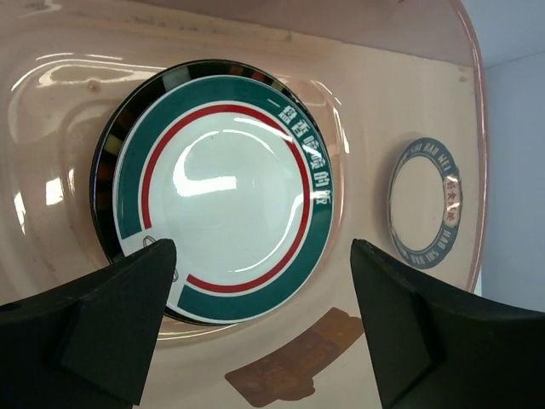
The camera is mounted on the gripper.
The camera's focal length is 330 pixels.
[INFO] lens-to-dark-rimmed plate @ (109, 152) distance (mm): 220
[INFO] the point at (162, 283) distance from viewpoint (mm): 139
[INFO] range the point at (291, 324) to the dark-rimmed plate @ (109, 152) (mm): 263
[INFO] true distance the point at (149, 167) to the point at (185, 332) (mm): 160
